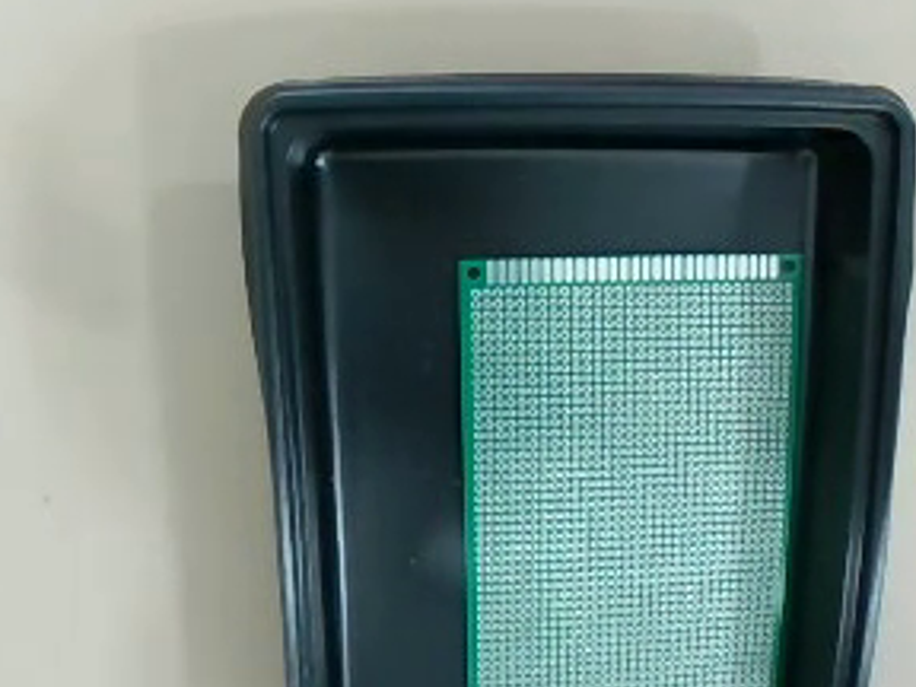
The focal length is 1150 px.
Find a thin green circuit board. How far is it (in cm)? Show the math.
Position in the image: (628, 383)
Edge pixels: (466, 498), (790, 492)
Size in pixels = √((790 − 466)² + (498 − 492)²) = 324 px
Real size ≈ 7.9 cm
Depth = focal length × real size / size in pixels = 1150 × 7.9 / 324 = 28.0 cm
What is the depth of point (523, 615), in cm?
27.3
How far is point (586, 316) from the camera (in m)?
0.252
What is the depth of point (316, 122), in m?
0.213
